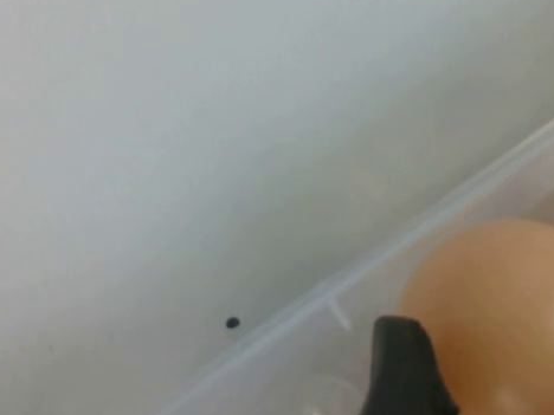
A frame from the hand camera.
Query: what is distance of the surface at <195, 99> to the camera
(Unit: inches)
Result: Maybe 7.1 inches.
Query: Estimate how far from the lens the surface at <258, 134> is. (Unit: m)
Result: It's roughly 0.176 metres from the lens.
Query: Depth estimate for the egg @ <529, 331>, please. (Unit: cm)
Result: Close to 11.2 centimetres.
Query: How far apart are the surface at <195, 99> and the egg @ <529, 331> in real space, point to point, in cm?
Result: Around 10.2 centimetres.
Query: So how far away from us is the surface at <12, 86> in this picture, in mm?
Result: About 191 millimetres from the camera.
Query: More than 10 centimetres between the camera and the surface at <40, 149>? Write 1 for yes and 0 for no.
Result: 1
